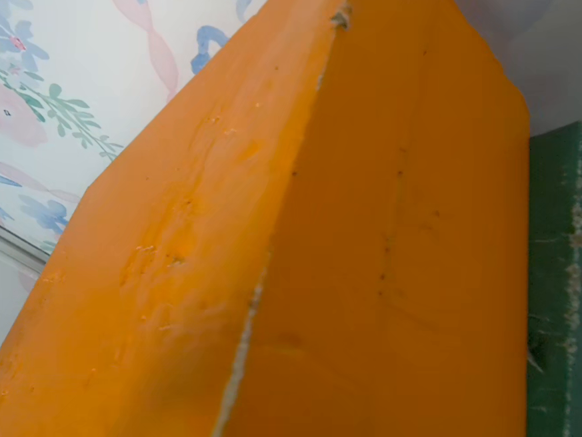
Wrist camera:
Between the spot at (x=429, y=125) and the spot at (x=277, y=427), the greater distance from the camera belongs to the spot at (x=429, y=125).
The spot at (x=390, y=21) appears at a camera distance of 15.4 cm.
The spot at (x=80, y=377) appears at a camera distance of 15.4 cm.
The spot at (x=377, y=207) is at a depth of 12.7 cm.
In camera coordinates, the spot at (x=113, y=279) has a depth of 18.4 cm.
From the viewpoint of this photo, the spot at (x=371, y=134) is 13.3 cm away.
